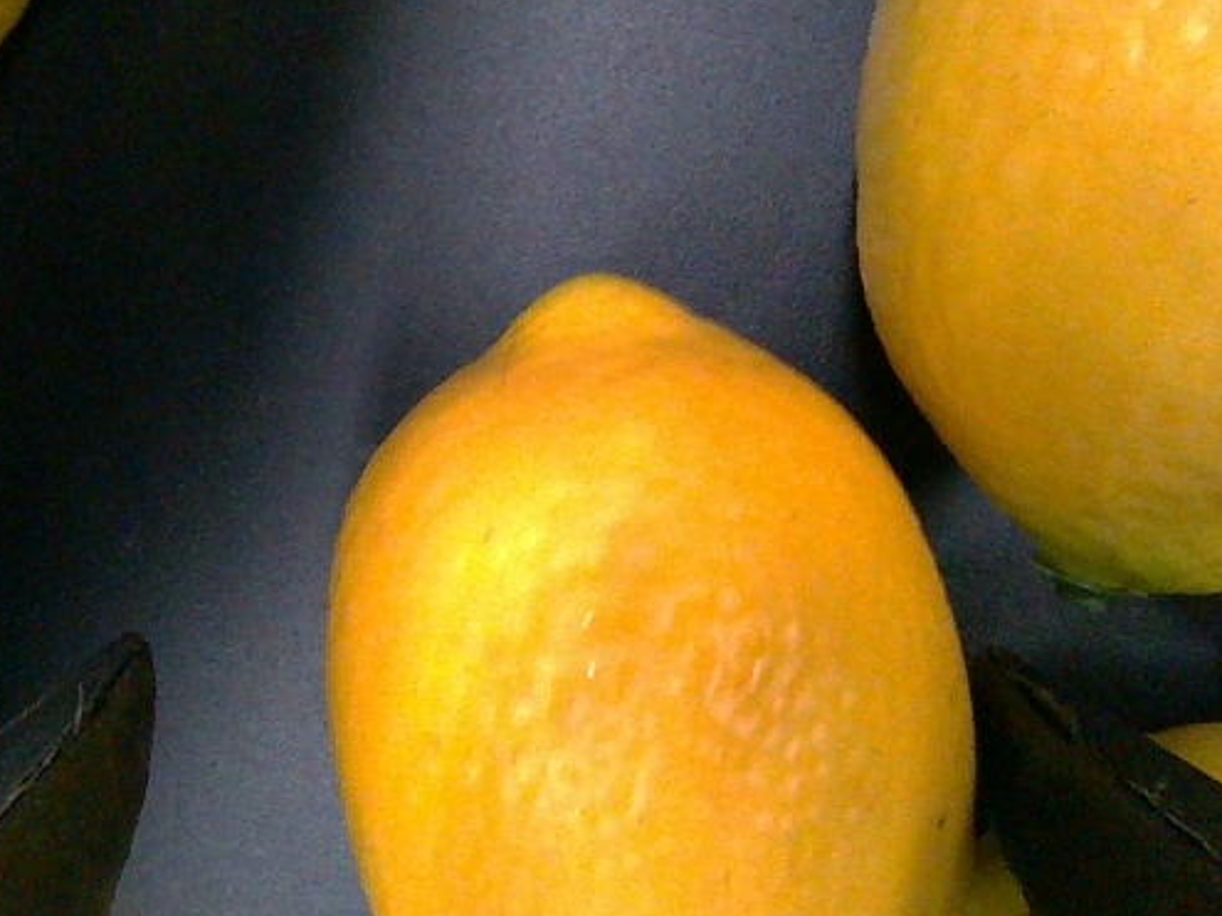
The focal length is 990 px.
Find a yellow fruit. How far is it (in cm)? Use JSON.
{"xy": [650, 702], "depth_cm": 7.2}
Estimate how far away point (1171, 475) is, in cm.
7.1
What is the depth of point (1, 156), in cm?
14.1
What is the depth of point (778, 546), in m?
0.075
